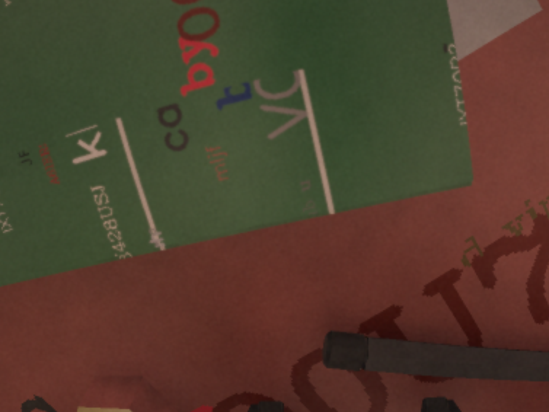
Estimate the real-world distance between the pencil at (468, 360) and the nut at (128, 409). Tell me briefly.
I'd say 3.3in.
The spot at (409, 236) — depth? Tell me briefly.
Close to 4.1in.
Can you tell how far the pencil at (468, 360) is from the camera? Tell me briefly.
Looks like 4.2in.
